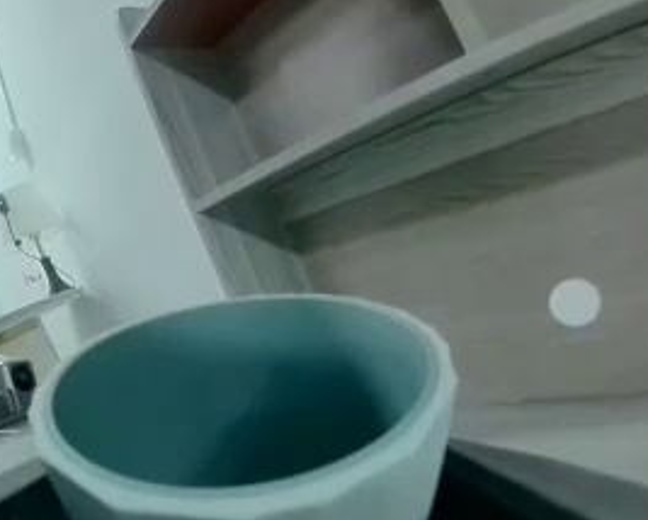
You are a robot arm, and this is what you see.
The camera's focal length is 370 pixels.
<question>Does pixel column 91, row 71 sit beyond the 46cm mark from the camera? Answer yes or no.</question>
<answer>Yes.</answer>
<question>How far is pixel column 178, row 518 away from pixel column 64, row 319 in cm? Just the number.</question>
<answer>172.3</answer>
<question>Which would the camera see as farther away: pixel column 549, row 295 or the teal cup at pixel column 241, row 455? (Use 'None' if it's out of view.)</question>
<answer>pixel column 549, row 295</answer>
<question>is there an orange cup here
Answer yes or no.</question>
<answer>No.</answer>
